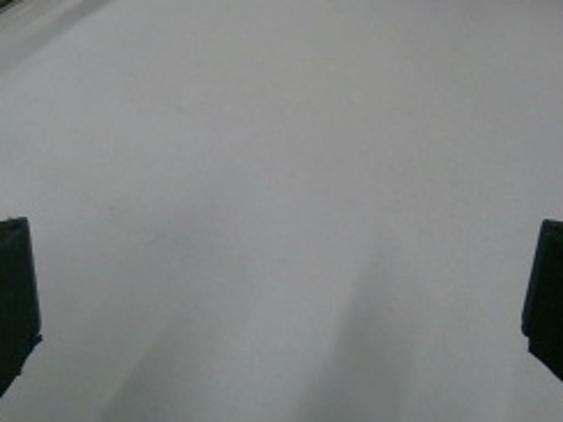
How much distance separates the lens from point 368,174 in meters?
0.180

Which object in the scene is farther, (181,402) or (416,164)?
(416,164)

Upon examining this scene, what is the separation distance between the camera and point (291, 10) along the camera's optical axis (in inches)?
9.42

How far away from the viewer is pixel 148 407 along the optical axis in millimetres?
117

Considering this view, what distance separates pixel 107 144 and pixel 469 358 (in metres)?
0.129

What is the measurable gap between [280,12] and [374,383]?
175mm

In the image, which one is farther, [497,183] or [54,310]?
[497,183]

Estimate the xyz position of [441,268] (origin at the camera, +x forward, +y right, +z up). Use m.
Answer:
(0.161, 0.049, -0.018)

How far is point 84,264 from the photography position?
0.136 metres

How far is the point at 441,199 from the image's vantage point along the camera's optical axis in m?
0.180

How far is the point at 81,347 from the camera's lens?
0.401 feet

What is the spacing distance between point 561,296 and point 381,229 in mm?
86

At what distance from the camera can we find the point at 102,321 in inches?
5.01

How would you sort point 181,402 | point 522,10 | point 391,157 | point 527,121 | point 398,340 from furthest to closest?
point 522,10 > point 527,121 > point 391,157 > point 398,340 > point 181,402

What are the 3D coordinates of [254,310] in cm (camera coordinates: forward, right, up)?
(13.9, -0.8, -2.7)

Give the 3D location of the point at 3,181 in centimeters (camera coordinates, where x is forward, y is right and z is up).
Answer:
(14.7, -8.7, 0.9)

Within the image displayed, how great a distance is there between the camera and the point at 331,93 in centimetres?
20.5

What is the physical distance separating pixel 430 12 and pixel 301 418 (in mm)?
218

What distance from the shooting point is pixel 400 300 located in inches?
5.93

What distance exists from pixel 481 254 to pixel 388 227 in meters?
0.031

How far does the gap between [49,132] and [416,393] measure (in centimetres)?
13.9

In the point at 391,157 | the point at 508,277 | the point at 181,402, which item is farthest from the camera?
the point at 391,157

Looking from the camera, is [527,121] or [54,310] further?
[527,121]
